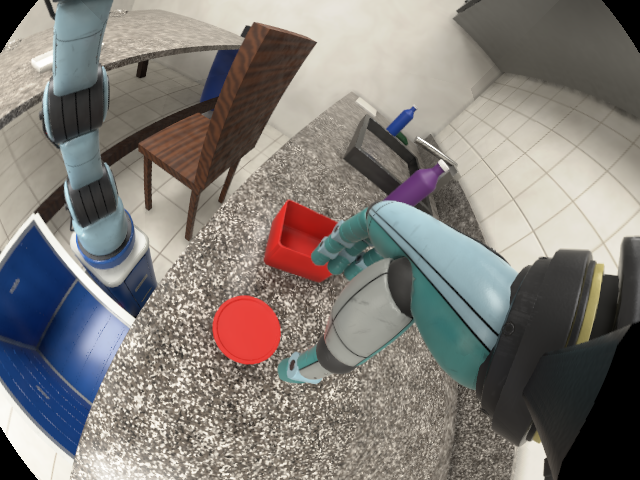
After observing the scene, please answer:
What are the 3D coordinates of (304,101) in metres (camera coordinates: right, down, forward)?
(-0.170, -1.520, 2.122)

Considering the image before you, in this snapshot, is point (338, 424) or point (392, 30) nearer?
point (338, 424)

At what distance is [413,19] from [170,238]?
2.72 metres

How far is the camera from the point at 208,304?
332 mm

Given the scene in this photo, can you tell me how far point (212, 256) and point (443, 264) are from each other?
0.39 metres

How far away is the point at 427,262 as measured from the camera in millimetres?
74

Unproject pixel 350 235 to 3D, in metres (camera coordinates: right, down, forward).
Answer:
(0.024, -0.004, 0.174)

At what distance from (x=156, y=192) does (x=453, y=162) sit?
1.88 meters

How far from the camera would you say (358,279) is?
95 millimetres

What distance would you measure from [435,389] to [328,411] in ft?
1.30

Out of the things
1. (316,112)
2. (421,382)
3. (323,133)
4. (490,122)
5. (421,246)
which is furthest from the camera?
(316,112)

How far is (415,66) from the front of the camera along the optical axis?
1.56 meters

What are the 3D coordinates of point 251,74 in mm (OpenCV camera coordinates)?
(-208, -503, 526)

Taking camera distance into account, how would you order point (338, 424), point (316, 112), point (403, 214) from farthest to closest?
point (316, 112)
point (338, 424)
point (403, 214)

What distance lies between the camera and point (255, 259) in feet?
1.41

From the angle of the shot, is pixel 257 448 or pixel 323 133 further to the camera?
pixel 323 133

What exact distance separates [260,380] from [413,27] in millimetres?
2616

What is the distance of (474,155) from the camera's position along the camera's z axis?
50.04 inches

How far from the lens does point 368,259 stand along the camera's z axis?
21.9 centimetres

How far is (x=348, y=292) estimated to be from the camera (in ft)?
0.31

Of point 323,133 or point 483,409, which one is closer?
point 483,409

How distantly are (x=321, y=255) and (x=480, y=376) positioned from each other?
0.601 ft

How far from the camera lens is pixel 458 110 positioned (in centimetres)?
172.1
